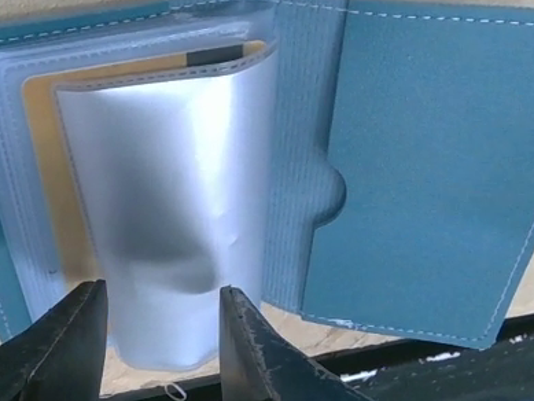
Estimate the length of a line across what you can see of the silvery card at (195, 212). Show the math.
Physical size ≈ 4.6 cm
Edges: (89, 234), (268, 198)
Size in the image = sqrt((268 - 89)^2 + (234 - 198)^2) = 183 px
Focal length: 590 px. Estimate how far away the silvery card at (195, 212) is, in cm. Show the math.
Distance from the camera = focal length * physical size / size in the image = 590 * 4.6 / 183 = 14.8 cm
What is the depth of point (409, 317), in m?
0.18
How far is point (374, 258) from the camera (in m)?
0.17
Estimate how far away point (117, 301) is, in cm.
16.2
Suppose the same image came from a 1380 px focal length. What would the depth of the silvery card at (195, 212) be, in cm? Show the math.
Distance from the camera = focal length * physical size / size in the image = 1380 * 4.6 / 183 = 34.7 cm
